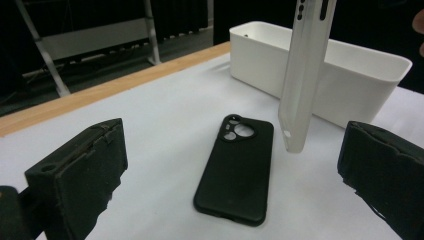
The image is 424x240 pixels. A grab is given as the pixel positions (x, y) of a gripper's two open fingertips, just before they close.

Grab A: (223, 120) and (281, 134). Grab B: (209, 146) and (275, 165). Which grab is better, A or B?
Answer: B

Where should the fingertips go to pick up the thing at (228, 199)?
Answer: [[206, 153], [275, 168]]

